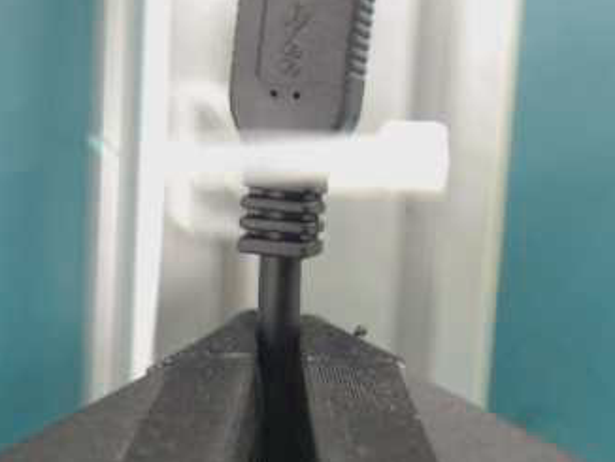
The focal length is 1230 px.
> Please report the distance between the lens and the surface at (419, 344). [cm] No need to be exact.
19 cm
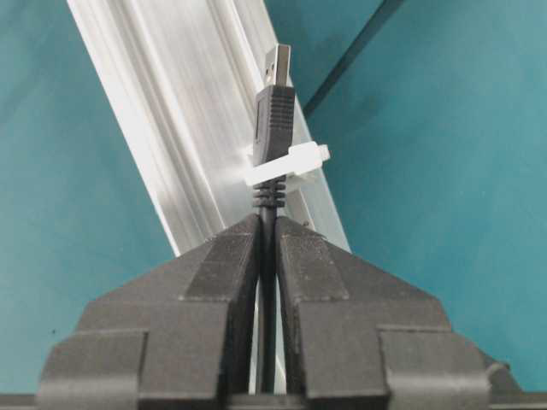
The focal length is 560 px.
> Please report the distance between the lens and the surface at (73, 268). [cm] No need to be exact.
21 cm
